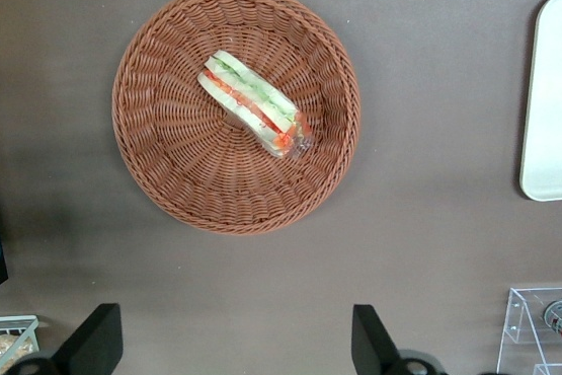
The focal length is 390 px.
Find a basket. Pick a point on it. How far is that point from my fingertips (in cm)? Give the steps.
Where the fingertips would meet: pixel (239, 310), depth ≈ 16.3 cm
Basket: pixel (174, 169), depth ≈ 52.5 cm
Ahead = object depth - fingertip depth = 52.5 - 16.3 = 36.2 cm
Right of the fingertips ≈ -11.4 cm
Down from the fingertips ≈ -7.2 cm
Distance = sqrt(ahead^2 + right^2 + down^2) = sqrt(36.2^2 + (-11.4)^2 + (-7.2)^2) = 38.6 cm
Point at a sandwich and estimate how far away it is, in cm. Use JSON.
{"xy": [255, 104], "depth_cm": 41.0}
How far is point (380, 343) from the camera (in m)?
0.119
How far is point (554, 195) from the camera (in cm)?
53.7
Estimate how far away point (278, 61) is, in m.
0.481
